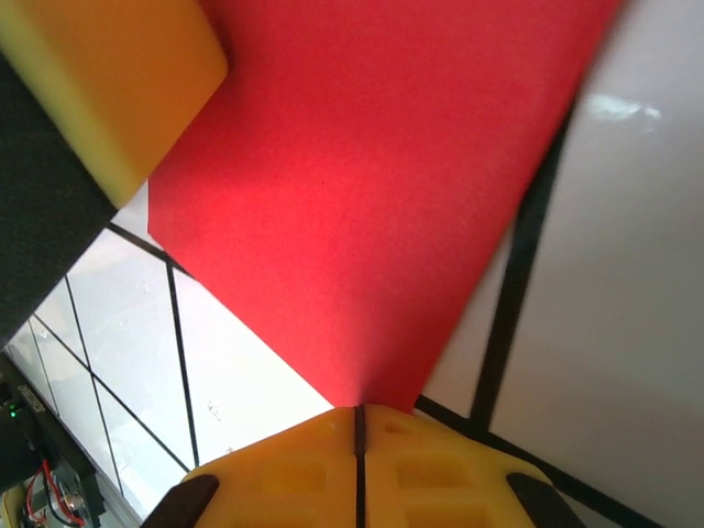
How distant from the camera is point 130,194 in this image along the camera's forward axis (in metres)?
0.064

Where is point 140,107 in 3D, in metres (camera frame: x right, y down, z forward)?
(-0.032, -0.024, 0.065)

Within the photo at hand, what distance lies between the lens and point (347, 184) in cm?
7.8

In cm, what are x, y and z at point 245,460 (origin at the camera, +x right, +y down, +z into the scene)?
(-1.7, 3.0, 6.8)

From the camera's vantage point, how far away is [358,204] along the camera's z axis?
7.8 centimetres

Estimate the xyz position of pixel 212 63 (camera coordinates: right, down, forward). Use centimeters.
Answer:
(-2.5, -3.8, 7.9)

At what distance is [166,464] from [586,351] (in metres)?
0.195

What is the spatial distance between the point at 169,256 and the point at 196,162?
0.038m

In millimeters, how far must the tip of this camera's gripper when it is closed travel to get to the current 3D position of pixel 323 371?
15

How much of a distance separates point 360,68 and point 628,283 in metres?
0.049

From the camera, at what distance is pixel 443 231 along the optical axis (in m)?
0.068

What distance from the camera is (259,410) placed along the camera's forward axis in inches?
4.89

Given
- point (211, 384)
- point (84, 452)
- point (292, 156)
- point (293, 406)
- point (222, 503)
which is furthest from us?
point (84, 452)

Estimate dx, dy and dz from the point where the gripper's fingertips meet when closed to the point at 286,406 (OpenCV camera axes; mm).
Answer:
(-19, 2, 20)

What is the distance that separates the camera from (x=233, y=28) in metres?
0.081

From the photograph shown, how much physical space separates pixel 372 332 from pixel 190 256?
0.062 meters

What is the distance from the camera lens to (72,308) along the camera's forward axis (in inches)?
8.46

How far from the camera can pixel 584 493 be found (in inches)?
2.64

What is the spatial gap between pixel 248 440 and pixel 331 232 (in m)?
0.084

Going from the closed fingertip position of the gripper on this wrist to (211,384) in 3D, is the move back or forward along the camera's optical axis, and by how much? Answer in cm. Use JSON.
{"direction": "forward", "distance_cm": 4.6}

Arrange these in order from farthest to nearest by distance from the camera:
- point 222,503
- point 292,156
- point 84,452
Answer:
point 84,452 → point 292,156 → point 222,503

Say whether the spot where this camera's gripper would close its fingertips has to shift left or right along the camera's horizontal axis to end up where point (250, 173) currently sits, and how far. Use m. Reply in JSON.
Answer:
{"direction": "left", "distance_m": 0.024}

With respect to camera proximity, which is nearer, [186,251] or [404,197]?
[404,197]

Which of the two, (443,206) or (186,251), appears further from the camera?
(186,251)

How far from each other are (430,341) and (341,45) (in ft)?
0.169

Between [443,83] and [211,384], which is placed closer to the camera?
[443,83]

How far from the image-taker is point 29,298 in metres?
0.062
